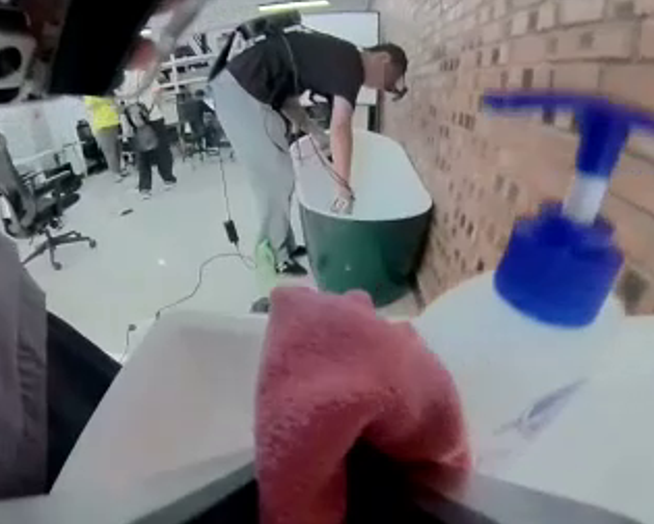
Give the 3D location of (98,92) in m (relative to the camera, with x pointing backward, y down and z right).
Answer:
(-0.127, -0.087, -0.112)

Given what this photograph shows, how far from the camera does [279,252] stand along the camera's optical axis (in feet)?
5.884

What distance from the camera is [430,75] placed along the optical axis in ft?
4.188

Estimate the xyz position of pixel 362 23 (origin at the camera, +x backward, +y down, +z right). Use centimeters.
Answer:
(-263.3, -225.5, 34.3)

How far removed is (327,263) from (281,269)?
1.477 feet

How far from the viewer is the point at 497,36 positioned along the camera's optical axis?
0.650 meters

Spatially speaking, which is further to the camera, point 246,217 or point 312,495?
point 246,217

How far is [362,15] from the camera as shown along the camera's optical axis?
2594 millimetres

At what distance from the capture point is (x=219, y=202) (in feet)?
9.535

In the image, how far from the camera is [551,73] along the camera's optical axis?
468mm

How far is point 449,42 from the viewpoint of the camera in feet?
3.287

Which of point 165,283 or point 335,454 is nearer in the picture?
point 335,454

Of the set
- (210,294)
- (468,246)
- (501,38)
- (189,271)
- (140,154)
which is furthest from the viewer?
(140,154)

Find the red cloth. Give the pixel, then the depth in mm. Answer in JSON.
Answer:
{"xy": [343, 375], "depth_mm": 84}

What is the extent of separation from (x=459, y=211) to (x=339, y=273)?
615 mm

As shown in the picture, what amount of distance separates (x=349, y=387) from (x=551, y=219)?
66 mm

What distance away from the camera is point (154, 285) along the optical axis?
1.723 m

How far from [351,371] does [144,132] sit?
4.244 metres
